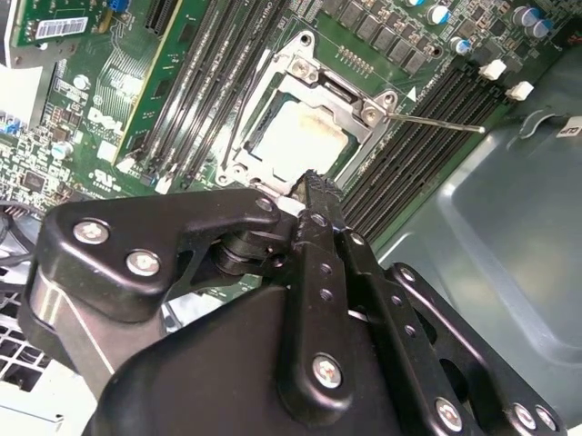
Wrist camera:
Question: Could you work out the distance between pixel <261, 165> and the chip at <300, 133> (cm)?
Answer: 3.0

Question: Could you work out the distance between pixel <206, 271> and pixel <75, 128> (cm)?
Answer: 16.1

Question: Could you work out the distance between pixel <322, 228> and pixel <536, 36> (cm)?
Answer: 15.5

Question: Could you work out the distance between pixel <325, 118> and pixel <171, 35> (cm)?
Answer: 8.7

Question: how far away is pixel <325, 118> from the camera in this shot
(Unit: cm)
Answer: 19.9

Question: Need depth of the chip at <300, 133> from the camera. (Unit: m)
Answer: 0.204

